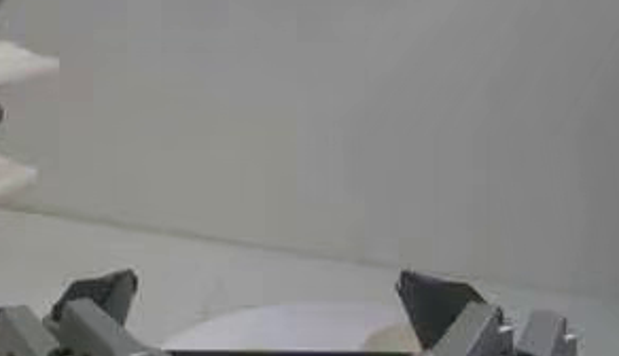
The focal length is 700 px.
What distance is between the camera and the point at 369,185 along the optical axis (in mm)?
646

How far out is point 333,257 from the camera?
666 mm

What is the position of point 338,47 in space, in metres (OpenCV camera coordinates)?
(0.024, -0.115, 0.615)

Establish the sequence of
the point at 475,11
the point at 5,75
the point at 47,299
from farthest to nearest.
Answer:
the point at 475,11, the point at 47,299, the point at 5,75

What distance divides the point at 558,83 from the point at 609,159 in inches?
3.12

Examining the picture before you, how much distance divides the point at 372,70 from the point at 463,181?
4.98 inches

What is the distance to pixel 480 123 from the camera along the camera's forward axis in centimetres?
62.4

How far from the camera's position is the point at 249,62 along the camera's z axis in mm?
626

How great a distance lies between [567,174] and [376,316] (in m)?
0.238

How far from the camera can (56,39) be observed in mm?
636

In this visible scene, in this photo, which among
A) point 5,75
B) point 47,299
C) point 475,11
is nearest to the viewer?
point 5,75

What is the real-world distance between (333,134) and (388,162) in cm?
5.5

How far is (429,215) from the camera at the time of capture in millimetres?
649

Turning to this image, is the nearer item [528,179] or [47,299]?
[47,299]

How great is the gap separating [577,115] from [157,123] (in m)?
0.368

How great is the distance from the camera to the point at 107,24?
0.630m

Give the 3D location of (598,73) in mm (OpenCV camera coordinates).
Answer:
(238, -88, 605)

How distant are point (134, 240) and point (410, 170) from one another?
25.6 cm

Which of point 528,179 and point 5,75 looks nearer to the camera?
point 5,75

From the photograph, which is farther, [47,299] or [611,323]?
[611,323]

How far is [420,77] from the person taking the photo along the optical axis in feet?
2.022

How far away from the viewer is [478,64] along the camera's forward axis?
609 millimetres

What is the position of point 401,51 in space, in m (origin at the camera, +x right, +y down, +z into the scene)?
(0.078, -0.110, 0.612)
